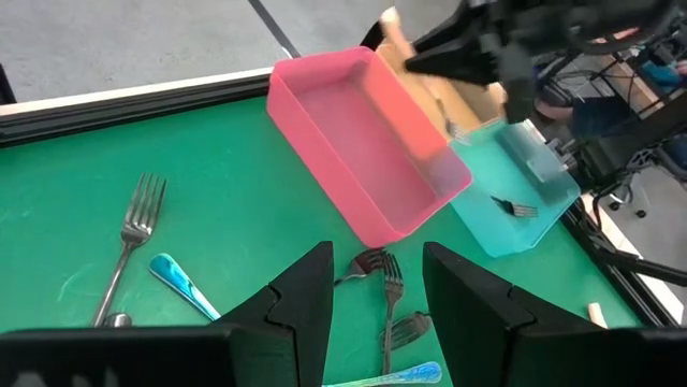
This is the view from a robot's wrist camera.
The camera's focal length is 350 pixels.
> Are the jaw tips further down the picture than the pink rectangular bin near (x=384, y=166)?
yes
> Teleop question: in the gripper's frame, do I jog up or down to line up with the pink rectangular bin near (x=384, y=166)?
down
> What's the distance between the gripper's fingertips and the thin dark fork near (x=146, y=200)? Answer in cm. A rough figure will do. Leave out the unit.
30
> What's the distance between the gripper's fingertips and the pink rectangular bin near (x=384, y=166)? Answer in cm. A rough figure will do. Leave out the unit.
41
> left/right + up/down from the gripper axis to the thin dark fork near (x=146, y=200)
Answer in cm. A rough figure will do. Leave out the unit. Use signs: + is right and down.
-20, 6
